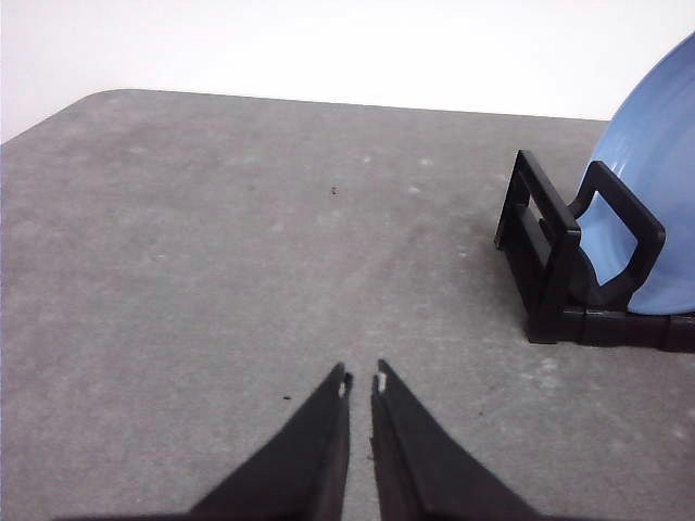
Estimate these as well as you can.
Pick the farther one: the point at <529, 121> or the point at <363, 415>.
the point at <529, 121>
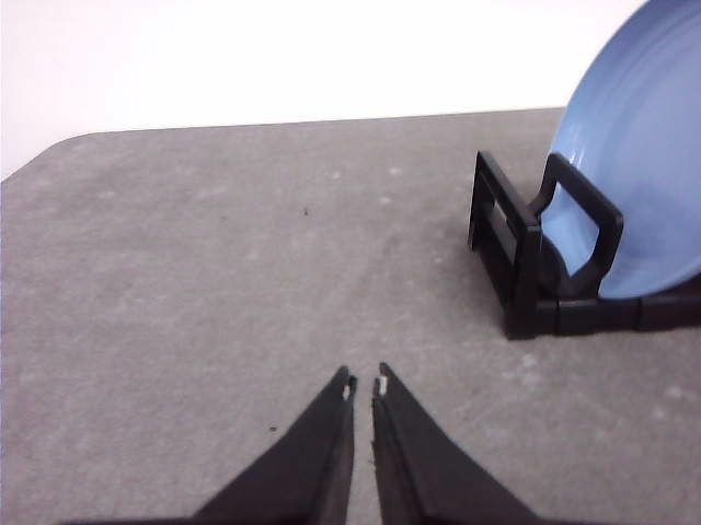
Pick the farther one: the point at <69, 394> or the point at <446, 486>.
the point at <69, 394>
